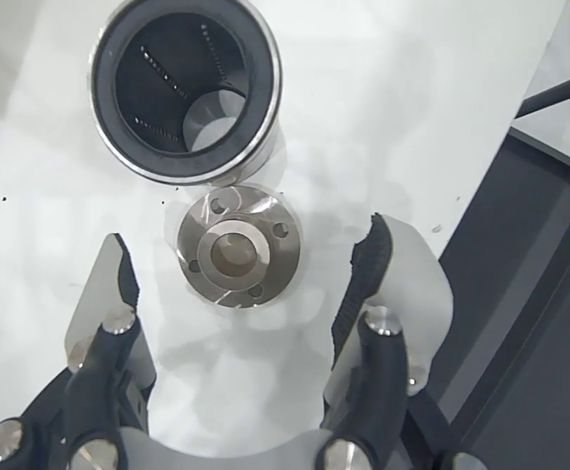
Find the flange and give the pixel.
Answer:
(239,255)

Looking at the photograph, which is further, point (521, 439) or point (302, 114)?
point (521, 439)

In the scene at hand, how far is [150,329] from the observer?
16.0 centimetres

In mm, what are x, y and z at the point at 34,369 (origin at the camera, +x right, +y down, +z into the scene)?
(-138, 75, 162)

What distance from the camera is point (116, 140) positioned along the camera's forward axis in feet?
0.28

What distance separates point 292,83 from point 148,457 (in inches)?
5.65

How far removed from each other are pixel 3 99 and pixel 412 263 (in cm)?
19.6

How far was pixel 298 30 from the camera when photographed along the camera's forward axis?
0.14 meters

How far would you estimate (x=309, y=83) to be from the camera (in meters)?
0.15

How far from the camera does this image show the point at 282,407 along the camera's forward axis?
167 millimetres

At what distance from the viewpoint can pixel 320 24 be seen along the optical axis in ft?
0.48

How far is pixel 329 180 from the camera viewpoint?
153 millimetres

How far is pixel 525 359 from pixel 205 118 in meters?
0.42

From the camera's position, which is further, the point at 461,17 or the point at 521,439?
the point at 521,439

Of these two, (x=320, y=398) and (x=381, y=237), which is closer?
(x=381, y=237)

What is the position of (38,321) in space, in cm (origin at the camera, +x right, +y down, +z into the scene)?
(-13.1, 4.7, 15.9)

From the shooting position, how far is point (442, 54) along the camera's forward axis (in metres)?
0.15

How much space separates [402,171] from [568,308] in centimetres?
35.4
